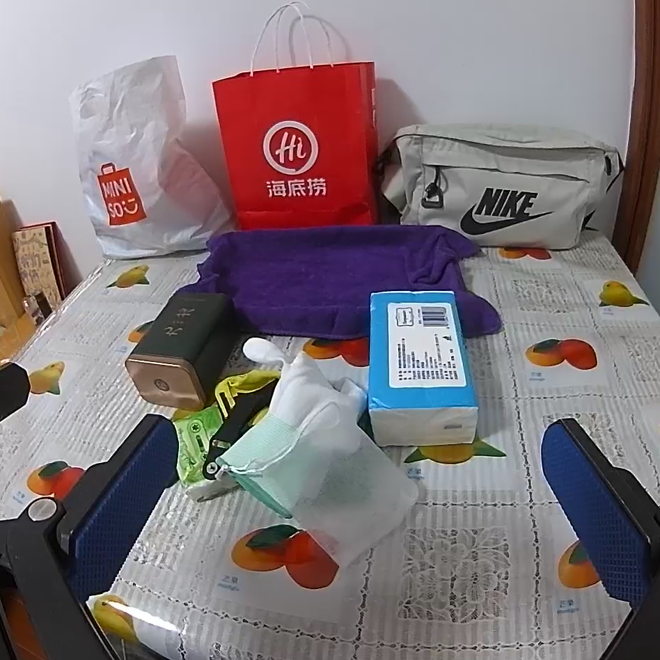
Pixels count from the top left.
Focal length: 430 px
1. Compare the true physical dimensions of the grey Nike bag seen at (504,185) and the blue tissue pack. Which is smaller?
The blue tissue pack
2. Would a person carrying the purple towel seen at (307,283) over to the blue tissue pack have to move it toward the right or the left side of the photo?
Right
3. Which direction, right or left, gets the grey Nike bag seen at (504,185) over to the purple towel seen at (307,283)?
Left
